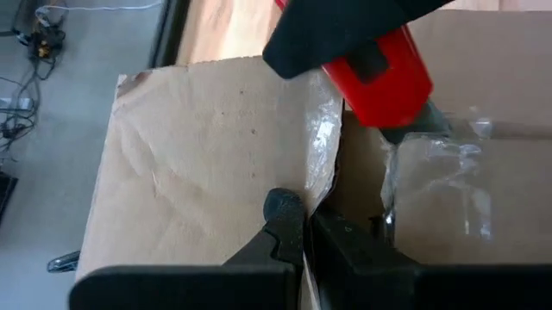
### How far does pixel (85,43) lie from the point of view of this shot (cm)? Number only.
185

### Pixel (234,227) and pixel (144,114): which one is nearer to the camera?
pixel (234,227)

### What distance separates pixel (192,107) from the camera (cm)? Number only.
14

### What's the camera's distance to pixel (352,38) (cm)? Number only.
8

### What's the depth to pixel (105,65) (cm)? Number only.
172

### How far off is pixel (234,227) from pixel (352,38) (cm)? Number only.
8

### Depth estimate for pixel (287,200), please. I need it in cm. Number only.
10

